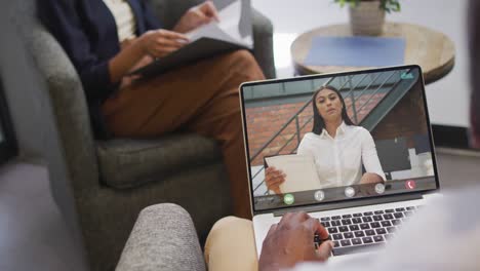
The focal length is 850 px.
Operator: What depth does the camera see the laptop keyboard at? Reply in plain English.
Robot: Relative to the camera, the laptop keyboard sits at a depth of 5.4 feet.
Operator: Give your best guess for how wide the laptop is. Reply in plain English.
Robot: The real-world width of the laptop is close to 1.2 feet.
Operator: Check the length of the round table top at pixel (415, 49). Reply in plain English.
Robot: The maximum extent of the round table top at pixel (415, 49) is roughly 1.5 feet.
Operator: What's the end-to-end length of the laptop hinge? Reply in plain English.
Robot: In real life, the laptop hinge is about 1.0 feet long.
Operator: Give me the depth of the laptop hinge. Reply in plain English.
Robot: In camera coordinates, the laptop hinge has a depth of 5.6 feet.
Operator: I'm trying to tell which is farther from the camera, the round table top at pixel (415, 49) or the laptop. Reply in plain English.
Robot: Looking at the round table top at pixel (415, 49) and the laptop, the one further back is the round table top.
Operator: I want to know how far the round table top at pixel (415, 49) is from the laptop keyboard at pixel (363, 229). Reply in plain English.
Robot: A straight line from the round table top at pixel (415, 49) to the laptop keyboard at pixel (363, 229) would be 3.1 feet long.
Operator: How far apart, point to point, are the laptop hinge at pixel (349, 204) and the laptop at pixel (351, 148)? Reply in plain English.
Robot: Measured point to point, the laptop hinge at pixel (349, 204) and the laptop at pixel (351, 148) are 0.4 feet apart.
